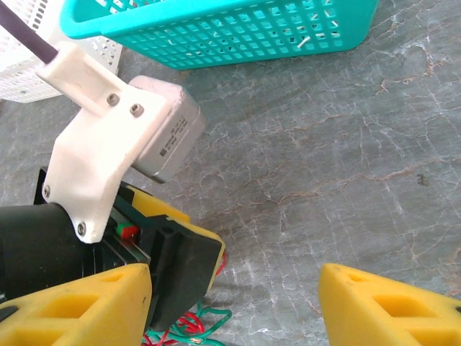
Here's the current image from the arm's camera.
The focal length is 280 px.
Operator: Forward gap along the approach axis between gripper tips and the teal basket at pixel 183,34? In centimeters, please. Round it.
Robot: Approximately 17 cm.
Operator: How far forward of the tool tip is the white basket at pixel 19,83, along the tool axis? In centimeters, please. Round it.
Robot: Approximately 27 cm.
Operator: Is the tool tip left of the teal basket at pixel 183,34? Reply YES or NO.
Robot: NO.
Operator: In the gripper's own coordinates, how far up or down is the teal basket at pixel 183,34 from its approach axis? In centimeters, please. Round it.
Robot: 7 cm up.
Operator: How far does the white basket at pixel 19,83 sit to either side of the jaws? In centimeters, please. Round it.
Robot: 25 cm left.
